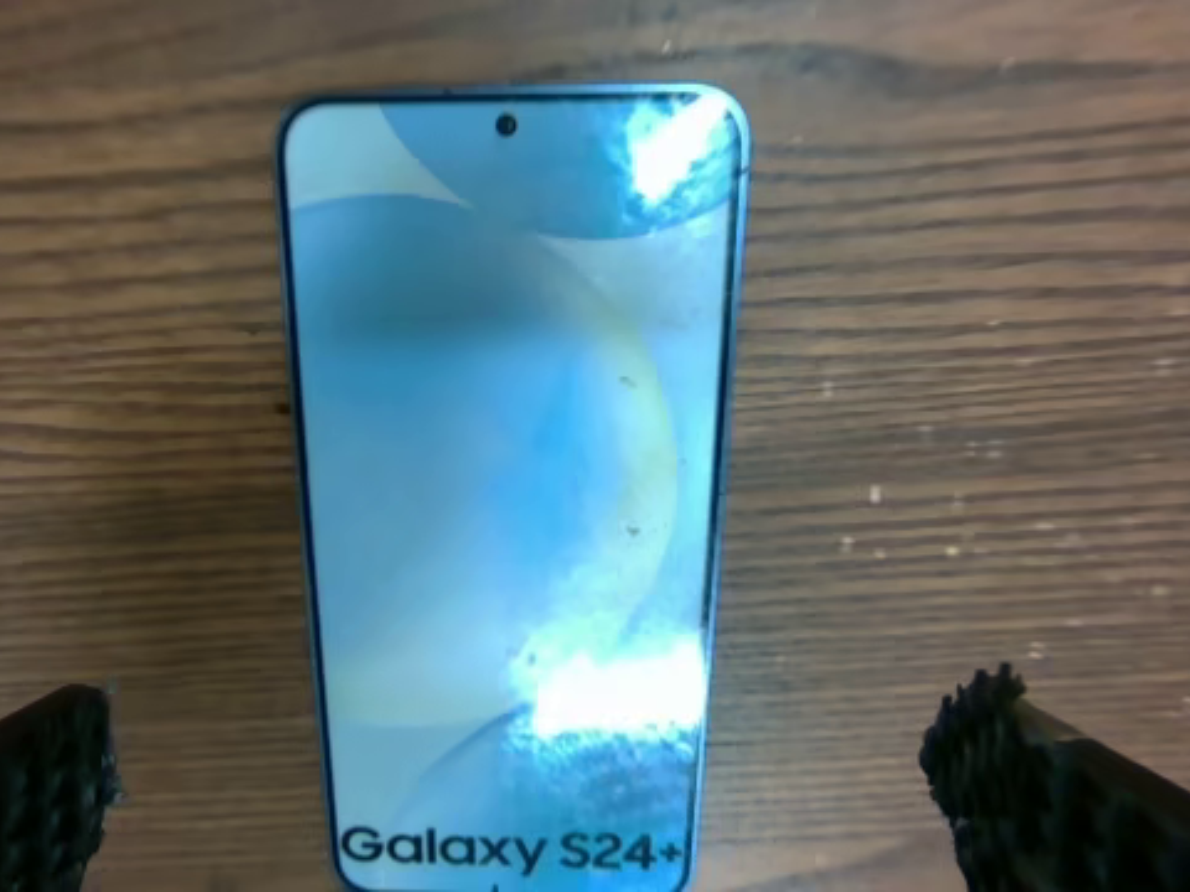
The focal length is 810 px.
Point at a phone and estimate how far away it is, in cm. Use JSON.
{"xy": [516, 214], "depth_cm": 13.1}
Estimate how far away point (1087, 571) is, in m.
0.154
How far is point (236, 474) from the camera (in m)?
0.154
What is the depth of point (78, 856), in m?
0.086
